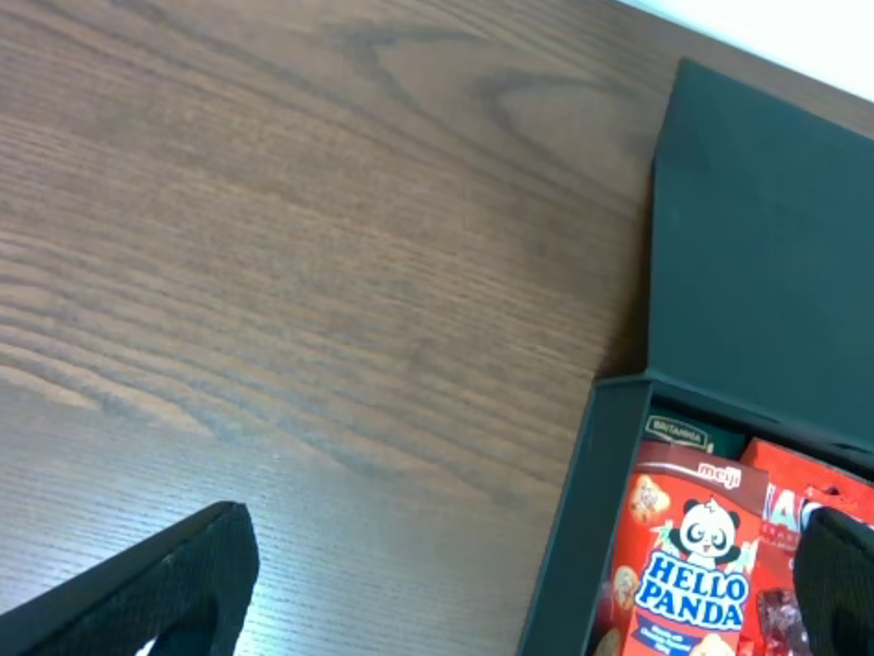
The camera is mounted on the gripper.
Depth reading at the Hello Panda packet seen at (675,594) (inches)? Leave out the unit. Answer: 11.0
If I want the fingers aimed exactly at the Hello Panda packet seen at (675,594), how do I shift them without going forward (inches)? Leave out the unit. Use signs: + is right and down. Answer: 2.9, 6.5
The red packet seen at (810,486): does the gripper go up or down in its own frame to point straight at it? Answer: down
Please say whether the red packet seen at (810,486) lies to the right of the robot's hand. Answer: yes
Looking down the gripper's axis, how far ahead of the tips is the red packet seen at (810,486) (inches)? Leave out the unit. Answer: 7.6
